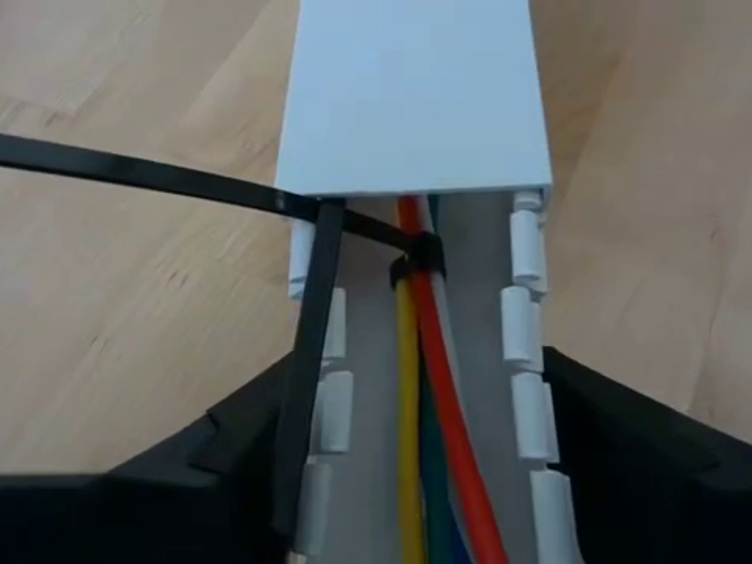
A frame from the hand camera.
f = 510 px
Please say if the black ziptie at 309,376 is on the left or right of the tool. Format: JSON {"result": "left"}
